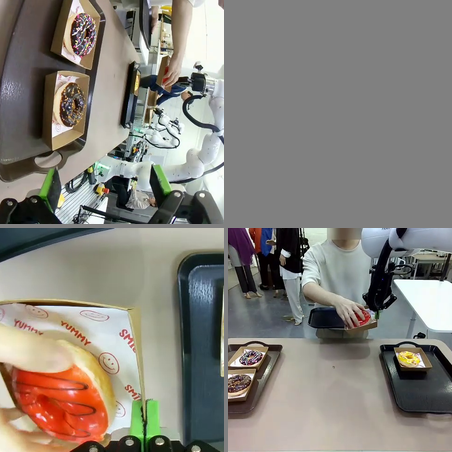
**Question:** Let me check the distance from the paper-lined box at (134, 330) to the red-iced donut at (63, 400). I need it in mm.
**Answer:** 70 millimeters

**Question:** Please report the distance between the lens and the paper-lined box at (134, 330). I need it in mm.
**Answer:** 132 millimeters

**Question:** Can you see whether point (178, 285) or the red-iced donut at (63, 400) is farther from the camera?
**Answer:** Point (178, 285)

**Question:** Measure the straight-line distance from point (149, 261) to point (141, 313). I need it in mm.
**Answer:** 81 millimeters

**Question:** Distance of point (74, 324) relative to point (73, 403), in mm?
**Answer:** 54 millimeters

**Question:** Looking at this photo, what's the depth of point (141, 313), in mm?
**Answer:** 359 millimeters

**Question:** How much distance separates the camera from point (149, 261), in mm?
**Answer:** 331 millimeters

